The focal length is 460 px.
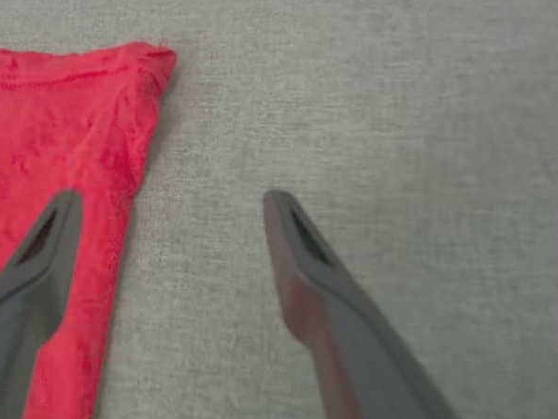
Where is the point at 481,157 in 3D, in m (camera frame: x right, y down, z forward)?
(0.076, -0.020, 0.196)

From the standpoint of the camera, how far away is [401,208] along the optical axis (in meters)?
0.188

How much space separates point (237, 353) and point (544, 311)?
0.106m

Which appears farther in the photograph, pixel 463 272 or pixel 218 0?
pixel 218 0

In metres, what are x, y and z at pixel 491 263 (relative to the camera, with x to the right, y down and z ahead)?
(0.073, 0.019, 0.185)

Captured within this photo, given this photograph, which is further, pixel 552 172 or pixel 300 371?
pixel 552 172

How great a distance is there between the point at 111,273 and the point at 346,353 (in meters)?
0.125

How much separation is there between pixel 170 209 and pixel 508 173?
13.0 cm

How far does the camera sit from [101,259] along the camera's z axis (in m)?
0.175

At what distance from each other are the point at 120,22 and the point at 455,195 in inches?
6.74

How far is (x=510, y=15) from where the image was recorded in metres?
0.219

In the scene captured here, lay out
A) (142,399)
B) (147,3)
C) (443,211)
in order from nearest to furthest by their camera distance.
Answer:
(142,399) < (443,211) < (147,3)

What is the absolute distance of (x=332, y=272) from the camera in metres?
0.087

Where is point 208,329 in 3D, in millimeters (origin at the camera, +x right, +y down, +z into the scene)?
(-26, 45, 173)

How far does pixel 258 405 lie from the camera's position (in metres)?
0.167

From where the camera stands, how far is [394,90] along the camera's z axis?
204mm

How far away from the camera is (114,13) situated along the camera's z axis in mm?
218

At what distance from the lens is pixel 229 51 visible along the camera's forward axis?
0.209 metres

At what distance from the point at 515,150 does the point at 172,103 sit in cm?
13.8

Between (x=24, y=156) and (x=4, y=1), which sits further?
(x=4, y=1)

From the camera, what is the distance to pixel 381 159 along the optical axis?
19.4cm

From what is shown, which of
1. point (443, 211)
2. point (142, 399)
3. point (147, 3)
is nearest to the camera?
point (142, 399)
